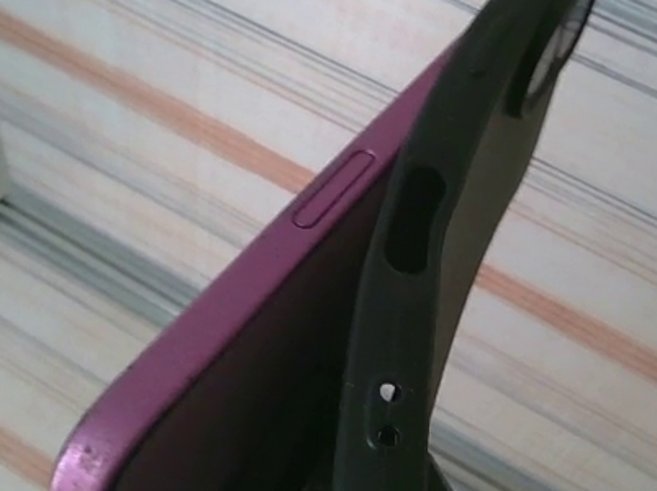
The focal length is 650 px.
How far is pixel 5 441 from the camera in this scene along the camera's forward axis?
741 mm

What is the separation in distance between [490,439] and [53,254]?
24.80 inches

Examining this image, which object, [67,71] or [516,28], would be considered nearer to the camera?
[516,28]

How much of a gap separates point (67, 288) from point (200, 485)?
0.863 metres

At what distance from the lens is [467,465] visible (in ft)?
2.520

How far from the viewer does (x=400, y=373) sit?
76mm

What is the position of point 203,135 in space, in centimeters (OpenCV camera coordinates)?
(-12.6, -11.2, 67.1)

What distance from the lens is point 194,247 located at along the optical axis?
31.68 inches

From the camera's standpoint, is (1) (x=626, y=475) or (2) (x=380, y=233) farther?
(1) (x=626, y=475)

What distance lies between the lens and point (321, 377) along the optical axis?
0.336 feet

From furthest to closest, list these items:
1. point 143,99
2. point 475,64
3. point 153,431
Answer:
point 143,99
point 475,64
point 153,431

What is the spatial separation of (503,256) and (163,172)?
39.4 centimetres

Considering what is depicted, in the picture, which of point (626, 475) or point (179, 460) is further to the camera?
point (626, 475)

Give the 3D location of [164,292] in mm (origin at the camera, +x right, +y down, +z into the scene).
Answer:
(-216, 62, 870)

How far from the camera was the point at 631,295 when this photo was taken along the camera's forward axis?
1.713ft

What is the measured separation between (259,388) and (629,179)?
17.52 inches

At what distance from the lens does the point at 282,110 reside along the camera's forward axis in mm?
596

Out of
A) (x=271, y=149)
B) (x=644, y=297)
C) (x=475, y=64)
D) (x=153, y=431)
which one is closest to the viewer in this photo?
(x=153, y=431)

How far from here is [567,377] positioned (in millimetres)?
619

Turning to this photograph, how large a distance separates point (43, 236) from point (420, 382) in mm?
928

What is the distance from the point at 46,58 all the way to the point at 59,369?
1.197ft

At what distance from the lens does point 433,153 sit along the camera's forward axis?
0.091 meters

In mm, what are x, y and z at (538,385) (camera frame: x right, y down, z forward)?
(217, 145, 649)
